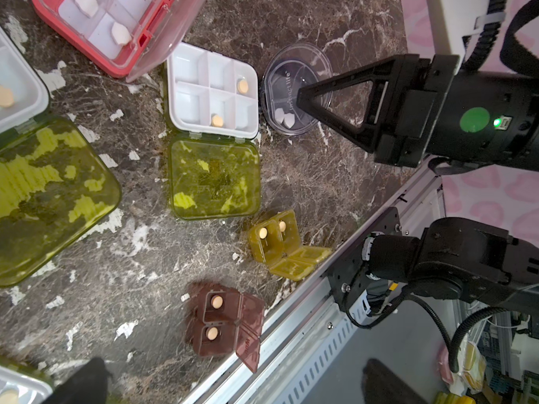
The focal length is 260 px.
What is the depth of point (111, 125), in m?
0.203
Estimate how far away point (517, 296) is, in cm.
26.8
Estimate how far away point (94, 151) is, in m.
0.194
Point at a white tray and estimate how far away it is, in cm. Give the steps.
Position in the image: (204, 74)
Opposite edges: (208, 132), (218, 54)
Apparent size = √((218 − 208)² + (132 − 54)²) = 79 px
True size ≈ 6.7 cm
Distance = focal length × true size ÷ apparent size = 260 × 6.7 ÷ 79 = 22.1 cm
